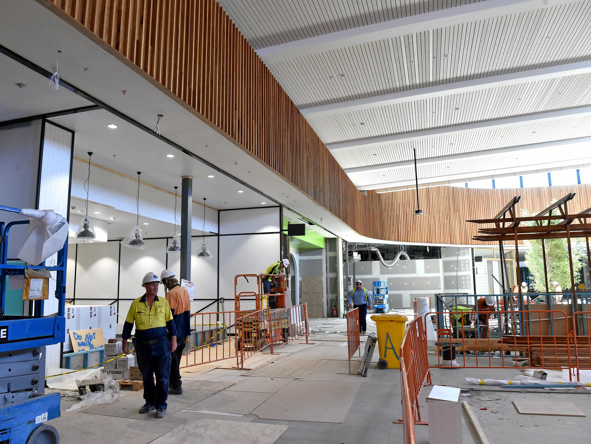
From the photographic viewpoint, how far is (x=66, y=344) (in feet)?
26.8

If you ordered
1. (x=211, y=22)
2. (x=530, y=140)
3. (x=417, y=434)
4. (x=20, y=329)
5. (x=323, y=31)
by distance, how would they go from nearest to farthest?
(x=20, y=329) < (x=417, y=434) < (x=211, y=22) < (x=323, y=31) < (x=530, y=140)

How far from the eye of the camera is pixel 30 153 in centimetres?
734

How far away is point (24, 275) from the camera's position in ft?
13.0

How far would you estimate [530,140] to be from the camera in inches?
677

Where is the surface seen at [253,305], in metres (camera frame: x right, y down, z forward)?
(-1.46, 2.86, 14.94)

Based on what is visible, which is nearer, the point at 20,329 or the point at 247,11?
the point at 20,329

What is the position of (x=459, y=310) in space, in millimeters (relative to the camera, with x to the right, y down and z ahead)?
(4634, 2504, 12435)

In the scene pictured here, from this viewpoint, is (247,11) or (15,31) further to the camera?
(247,11)

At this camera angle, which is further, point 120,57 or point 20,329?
point 120,57

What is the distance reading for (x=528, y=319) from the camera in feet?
30.8

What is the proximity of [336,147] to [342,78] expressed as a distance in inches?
202

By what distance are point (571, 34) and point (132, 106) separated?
9.61 meters

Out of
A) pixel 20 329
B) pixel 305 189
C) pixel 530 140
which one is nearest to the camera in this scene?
pixel 20 329

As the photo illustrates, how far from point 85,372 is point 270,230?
8.42 meters

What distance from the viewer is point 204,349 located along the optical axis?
471 inches

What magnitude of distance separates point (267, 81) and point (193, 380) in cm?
666

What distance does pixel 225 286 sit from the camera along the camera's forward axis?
15.6 metres

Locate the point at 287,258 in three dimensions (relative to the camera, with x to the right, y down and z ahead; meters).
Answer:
(-0.31, 1.34, 16.26)

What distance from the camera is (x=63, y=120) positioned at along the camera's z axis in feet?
25.3

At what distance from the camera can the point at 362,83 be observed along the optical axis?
38.7 ft

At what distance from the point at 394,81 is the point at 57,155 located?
8429mm

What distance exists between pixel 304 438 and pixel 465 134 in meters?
14.1
